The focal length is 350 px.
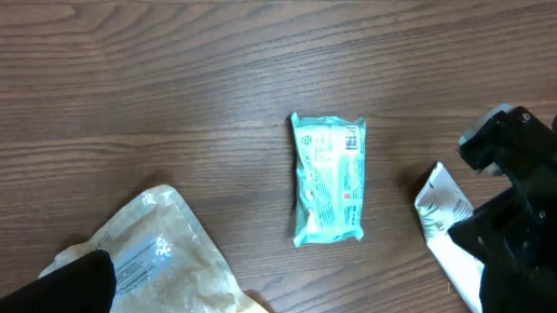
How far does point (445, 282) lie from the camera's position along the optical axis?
1.330 feet

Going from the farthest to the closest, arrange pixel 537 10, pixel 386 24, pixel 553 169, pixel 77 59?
1. pixel 537 10
2. pixel 386 24
3. pixel 77 59
4. pixel 553 169

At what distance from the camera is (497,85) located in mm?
403

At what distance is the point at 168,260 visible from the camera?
0.325 metres

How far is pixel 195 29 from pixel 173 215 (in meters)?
0.181

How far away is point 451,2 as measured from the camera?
0.387m

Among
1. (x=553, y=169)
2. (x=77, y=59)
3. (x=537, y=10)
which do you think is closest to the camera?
(x=553, y=169)

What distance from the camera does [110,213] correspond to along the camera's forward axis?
340 millimetres

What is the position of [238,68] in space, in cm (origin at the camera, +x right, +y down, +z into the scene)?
(-4.0, -8.9, 35.2)

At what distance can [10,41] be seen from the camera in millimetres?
318

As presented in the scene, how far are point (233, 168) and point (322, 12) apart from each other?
0.188m

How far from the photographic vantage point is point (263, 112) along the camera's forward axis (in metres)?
0.359

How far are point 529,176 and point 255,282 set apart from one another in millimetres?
266

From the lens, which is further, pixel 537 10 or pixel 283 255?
pixel 537 10

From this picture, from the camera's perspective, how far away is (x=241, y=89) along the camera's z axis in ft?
1.160

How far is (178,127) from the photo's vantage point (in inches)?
13.62

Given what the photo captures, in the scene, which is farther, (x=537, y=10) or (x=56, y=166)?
(x=537, y=10)

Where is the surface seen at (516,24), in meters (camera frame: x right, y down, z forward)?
(0.287, -0.159, 0.403)

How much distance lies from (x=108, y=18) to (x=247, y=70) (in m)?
0.138

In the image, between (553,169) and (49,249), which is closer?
(553,169)

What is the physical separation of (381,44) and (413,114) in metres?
0.086

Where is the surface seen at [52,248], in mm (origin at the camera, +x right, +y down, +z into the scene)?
(-210, 86, 334)

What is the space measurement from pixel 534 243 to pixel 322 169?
7.17 inches
